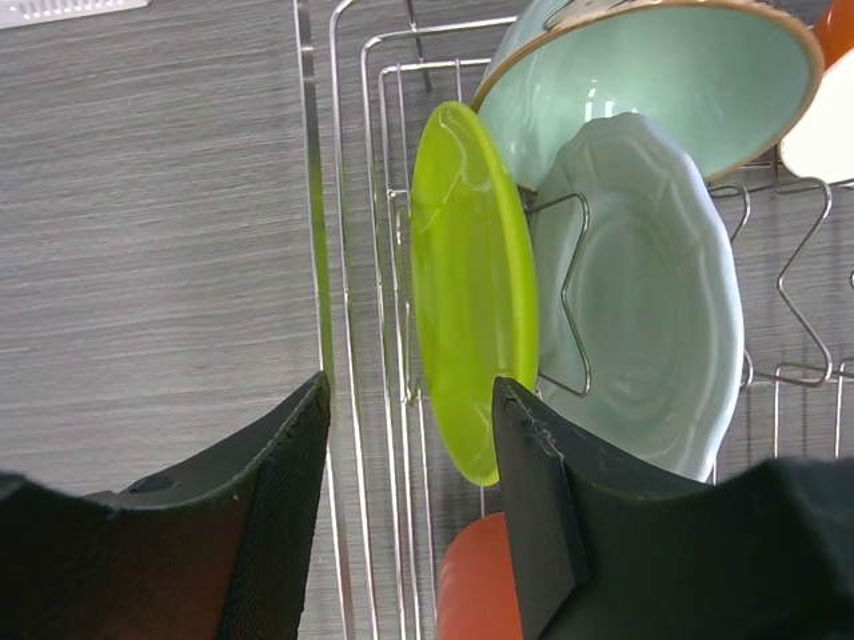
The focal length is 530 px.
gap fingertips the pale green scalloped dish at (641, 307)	8.7 centimetres
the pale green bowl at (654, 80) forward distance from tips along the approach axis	12.3 centimetres
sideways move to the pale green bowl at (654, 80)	right by 9.4 centimetres
